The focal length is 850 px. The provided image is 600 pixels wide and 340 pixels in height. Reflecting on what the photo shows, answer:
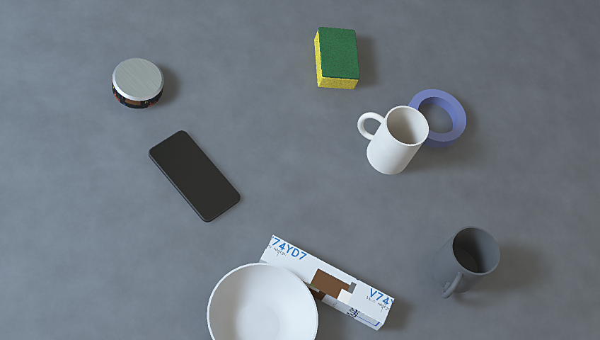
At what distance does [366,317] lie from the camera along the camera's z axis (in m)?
1.321

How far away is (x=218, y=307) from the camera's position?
4.202 feet

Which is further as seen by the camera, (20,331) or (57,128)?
(57,128)

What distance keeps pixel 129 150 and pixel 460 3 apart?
737 millimetres

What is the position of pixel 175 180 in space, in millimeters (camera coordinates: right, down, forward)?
(-203, 17, 1376)

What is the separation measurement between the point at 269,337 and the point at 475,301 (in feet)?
1.166

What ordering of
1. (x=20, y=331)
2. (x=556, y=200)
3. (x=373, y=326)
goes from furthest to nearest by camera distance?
(x=556, y=200) > (x=373, y=326) > (x=20, y=331)

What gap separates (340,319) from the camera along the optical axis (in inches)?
52.69

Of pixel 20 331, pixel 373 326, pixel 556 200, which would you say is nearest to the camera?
pixel 20 331

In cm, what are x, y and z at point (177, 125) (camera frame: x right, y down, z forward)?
(-20.6, -7.6, 143.3)

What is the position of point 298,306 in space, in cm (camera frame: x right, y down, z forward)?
(-0.3, 21.0, 131.1)

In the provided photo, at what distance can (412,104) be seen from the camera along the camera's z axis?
152.7cm

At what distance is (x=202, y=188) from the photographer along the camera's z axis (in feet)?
4.530

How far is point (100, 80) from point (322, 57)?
38.9 cm

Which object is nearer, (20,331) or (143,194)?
(20,331)

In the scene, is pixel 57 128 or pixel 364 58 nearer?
pixel 57 128

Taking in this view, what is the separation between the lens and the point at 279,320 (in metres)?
1.312

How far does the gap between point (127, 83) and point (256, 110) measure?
0.739 ft

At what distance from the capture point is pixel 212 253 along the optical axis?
134.2 cm

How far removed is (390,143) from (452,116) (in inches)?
8.35

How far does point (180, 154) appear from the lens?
1400 mm

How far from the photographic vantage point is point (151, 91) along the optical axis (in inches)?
55.53

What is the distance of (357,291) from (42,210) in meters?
0.506
